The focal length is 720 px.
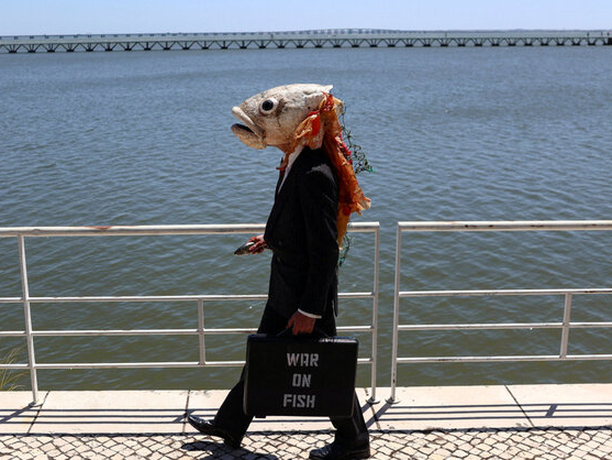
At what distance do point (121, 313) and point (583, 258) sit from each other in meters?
8.61

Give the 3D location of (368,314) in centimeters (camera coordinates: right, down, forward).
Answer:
(98, 133, 1143)

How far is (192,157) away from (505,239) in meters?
12.7

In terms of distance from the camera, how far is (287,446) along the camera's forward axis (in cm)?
426

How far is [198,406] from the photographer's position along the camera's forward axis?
4.69m

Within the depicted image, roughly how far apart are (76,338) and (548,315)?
24.0ft

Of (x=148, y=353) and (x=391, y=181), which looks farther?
(x=391, y=181)

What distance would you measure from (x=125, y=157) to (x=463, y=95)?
26.6 m

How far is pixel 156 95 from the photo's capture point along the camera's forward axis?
5027cm

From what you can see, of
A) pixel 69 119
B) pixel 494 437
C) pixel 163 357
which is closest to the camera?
pixel 494 437

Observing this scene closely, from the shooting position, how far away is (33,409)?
15.2ft

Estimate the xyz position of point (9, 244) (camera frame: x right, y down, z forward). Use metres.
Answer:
(-6.13, 0.31, 14.50)

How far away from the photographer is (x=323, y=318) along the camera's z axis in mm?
3989

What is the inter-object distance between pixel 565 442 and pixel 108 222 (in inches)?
548

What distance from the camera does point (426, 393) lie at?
4.99 meters

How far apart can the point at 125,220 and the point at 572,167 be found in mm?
13274

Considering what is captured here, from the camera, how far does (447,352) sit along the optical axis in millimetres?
10409

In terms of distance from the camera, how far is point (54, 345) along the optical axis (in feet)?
33.5

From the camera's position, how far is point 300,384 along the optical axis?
3.92m

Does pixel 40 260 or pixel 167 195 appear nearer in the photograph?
pixel 40 260

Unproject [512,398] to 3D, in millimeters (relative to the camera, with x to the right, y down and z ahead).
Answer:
(1374, 1126, 4900)

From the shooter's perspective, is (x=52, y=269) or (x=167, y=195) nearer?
(x=52, y=269)

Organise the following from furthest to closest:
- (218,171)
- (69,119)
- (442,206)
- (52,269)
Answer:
1. (69,119)
2. (218,171)
3. (442,206)
4. (52,269)
